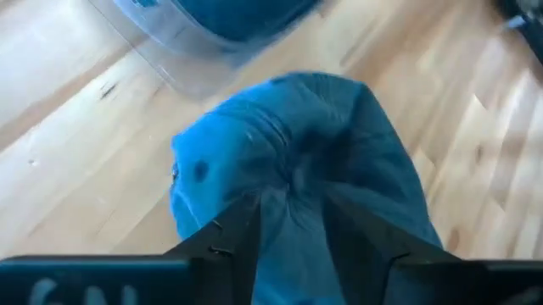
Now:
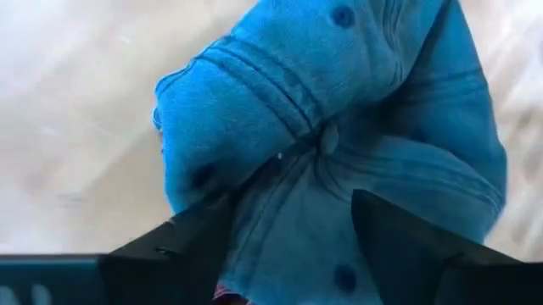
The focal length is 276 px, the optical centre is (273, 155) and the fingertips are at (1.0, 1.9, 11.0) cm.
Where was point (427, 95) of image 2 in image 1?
[362, 148]
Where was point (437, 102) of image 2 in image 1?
[368, 153]
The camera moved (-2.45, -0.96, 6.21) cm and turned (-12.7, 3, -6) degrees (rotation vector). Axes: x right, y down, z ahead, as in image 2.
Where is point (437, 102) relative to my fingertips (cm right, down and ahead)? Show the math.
Match in image 1: (368, 153)
Lens distortion: small
Without the rotation = (368, 153) rotated by (12.7, -3, 6) degrees = (357, 101)
Disparity in x = 357 - 437 = -80 px
Pixels from centre = 357 - 273 = 84 px
Depth = (focal length * move right - pixels from centre * move ahead) / disparity = (276 * (-2.45) - 84 * 6.21) / (-80) = (-676.2 - 521.64) / (-80) = -1197.84 / (-80) = 15.0 cm
Right of the camera = (x - centre x) * depth / focal length = (437 - 273) * 15.0 / 276 = 8.9 cm
Down from the camera = (y - centre y) * depth / focal length = (102 - 155) * 15.0 / 276 = -2.9 cm
Offset = (right, down, depth) - fingertips = (8.9, -2.9, 15.0) - (1.0, 1.9, 11.0) = (7.9, -4.8, 4.0) cm
Between the fingers? no
